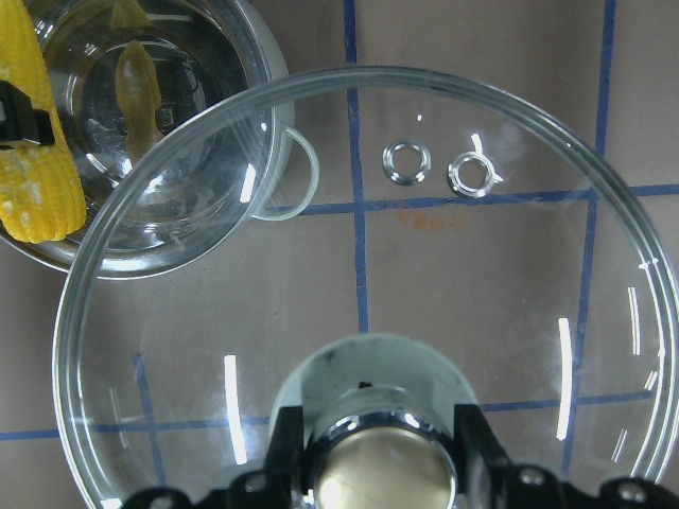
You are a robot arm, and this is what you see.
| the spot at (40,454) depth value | 563 mm |
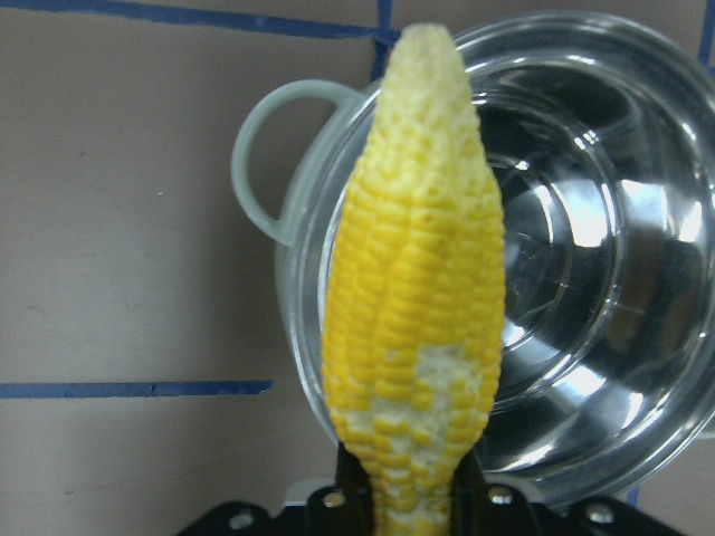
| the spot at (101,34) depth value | 325 mm |
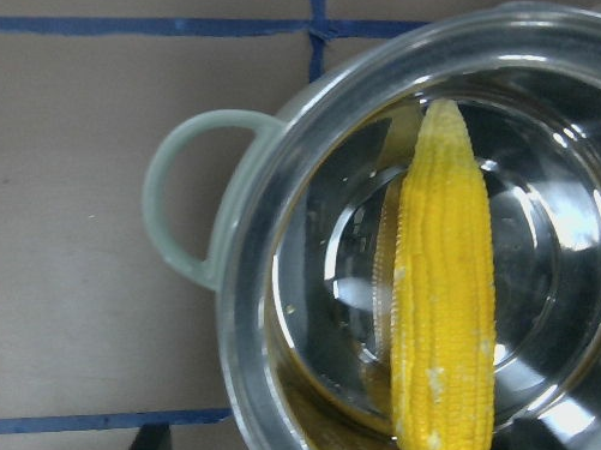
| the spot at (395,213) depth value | 331 mm |
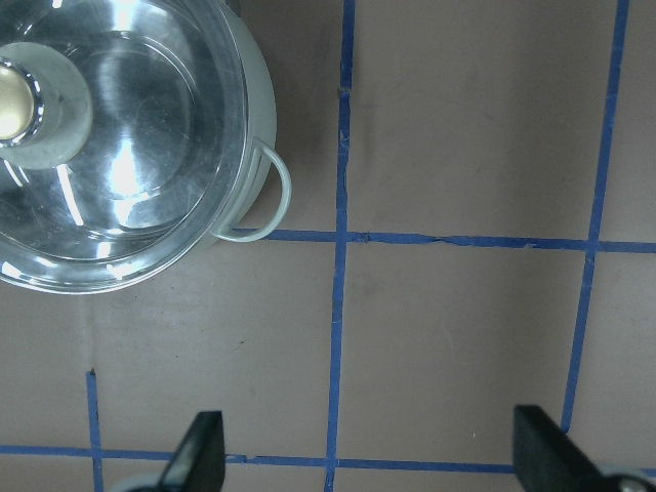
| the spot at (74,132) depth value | 267 mm |
